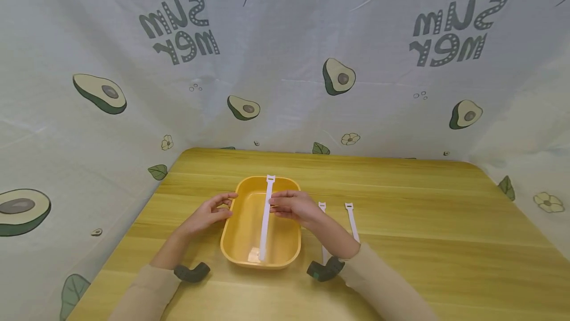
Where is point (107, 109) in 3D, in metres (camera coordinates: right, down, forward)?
(-0.348, -0.117, 0.429)

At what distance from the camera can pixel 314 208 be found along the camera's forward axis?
0.41 m

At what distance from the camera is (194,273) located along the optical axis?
15.87 inches

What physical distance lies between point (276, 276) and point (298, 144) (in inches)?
16.96

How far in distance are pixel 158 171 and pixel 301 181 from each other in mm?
426

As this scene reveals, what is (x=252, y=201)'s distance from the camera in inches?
22.26

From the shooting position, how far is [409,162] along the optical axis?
669 millimetres

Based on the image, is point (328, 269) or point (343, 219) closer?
point (328, 269)

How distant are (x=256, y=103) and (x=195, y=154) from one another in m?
0.29

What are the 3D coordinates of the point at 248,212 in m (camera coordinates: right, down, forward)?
(-0.072, 0.151, 0.543)

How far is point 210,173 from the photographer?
643mm

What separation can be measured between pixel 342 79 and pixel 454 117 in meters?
0.34

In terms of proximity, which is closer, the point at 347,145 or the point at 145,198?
the point at 145,198

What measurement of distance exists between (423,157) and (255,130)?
0.56 metres

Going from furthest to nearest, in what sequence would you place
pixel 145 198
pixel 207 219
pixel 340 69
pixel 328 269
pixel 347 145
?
1. pixel 347 145
2. pixel 145 198
3. pixel 340 69
4. pixel 207 219
5. pixel 328 269

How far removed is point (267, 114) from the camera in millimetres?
630

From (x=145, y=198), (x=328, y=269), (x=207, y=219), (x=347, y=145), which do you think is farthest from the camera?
(x=347, y=145)

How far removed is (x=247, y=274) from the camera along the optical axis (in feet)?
1.42

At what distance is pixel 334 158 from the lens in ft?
2.26

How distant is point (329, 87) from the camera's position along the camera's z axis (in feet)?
1.76

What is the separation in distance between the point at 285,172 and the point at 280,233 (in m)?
0.21

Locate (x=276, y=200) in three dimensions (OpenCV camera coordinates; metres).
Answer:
(-0.001, 0.095, 0.440)

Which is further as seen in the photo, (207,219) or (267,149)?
(267,149)
